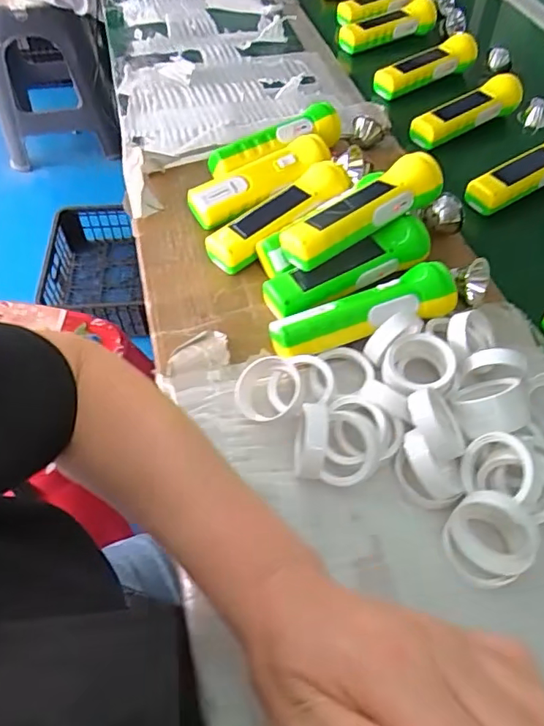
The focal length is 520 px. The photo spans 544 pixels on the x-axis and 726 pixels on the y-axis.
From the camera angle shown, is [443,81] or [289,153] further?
[443,81]

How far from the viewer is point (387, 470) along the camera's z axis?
0.385 metres

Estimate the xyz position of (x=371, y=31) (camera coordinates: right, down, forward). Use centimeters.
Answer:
(13.6, -45.1, 70.2)

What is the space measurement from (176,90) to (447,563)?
2.155 ft

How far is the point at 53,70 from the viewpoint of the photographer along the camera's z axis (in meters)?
1.739

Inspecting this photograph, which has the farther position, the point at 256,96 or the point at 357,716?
the point at 256,96

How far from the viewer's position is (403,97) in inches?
25.80

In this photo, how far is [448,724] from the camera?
0.564ft

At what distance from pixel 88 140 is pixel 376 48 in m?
1.289

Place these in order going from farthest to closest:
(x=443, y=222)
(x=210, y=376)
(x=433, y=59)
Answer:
(x=433, y=59) → (x=443, y=222) → (x=210, y=376)

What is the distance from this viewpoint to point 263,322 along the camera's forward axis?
1.582ft

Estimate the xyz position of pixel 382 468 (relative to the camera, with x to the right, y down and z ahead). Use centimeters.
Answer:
(8.2, 7.8, 38.9)

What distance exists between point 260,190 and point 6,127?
1.466m

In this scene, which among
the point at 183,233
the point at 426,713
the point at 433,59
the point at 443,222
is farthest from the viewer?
the point at 433,59

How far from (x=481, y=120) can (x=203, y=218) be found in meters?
0.342

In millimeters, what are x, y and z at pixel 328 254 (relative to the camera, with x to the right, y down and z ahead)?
(49, -95, 453)

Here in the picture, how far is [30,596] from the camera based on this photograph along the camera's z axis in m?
0.199

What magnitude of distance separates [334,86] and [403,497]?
0.544m

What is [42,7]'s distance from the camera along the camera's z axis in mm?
1272

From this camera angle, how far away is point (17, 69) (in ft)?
5.996

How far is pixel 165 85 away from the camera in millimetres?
703

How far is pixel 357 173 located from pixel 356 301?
172 millimetres

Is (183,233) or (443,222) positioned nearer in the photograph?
(443,222)
